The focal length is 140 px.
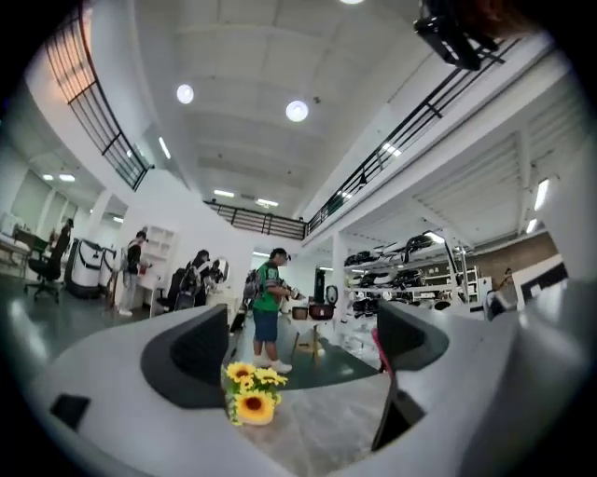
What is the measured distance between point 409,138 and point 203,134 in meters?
6.11

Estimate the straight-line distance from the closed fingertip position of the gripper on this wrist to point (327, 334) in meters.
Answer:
3.46

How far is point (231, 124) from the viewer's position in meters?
3.66

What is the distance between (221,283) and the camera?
2.86m

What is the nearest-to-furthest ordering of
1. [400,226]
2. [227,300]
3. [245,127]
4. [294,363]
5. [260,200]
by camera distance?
[294,363], [227,300], [400,226], [245,127], [260,200]

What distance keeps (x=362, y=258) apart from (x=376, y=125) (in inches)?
138.24

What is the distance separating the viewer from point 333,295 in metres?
1.94

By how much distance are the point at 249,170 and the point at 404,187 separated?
5718 millimetres

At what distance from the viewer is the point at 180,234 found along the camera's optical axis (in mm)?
2729

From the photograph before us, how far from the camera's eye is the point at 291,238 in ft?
17.97

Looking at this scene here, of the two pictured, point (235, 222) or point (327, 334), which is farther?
point (235, 222)

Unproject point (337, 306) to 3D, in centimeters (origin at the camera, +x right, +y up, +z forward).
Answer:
(66.2, -134.6, 250.7)

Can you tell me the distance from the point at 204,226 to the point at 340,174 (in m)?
4.47

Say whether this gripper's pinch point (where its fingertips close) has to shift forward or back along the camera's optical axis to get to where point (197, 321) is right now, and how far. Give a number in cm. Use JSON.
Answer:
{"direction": "back", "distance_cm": 4.5}

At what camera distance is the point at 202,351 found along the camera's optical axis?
2.48 inches

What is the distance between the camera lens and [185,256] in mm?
2693

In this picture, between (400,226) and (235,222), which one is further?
(235,222)

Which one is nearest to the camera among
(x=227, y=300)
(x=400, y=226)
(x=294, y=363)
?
(x=294, y=363)

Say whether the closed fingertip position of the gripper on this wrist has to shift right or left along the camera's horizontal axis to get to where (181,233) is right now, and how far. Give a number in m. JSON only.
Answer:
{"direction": "left", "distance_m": 2.879}

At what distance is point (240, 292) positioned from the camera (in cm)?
300.7

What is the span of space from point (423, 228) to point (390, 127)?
2.79 meters

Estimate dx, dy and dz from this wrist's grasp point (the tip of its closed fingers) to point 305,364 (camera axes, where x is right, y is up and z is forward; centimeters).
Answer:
(3.3, -183.9, 155.4)

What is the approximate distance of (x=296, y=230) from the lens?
5666 millimetres

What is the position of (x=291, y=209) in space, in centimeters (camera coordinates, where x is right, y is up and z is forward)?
(-58.7, 147.6, 731.7)

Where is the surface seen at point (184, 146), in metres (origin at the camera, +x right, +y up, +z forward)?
(-4.389, 3.362, 3.775)

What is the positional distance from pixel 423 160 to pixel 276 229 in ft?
15.83

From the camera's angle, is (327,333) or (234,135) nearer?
(327,333)
